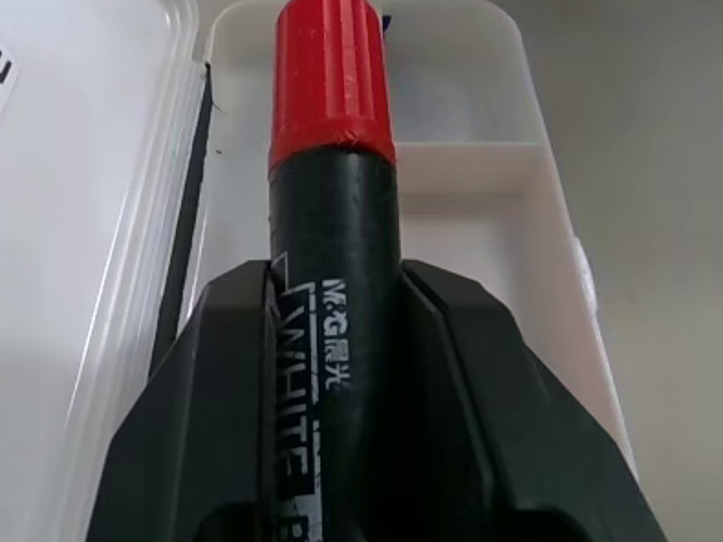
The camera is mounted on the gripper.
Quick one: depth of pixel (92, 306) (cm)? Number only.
13.3
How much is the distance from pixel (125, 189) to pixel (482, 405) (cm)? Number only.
11.0
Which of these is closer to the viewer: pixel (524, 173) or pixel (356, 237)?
pixel (356, 237)
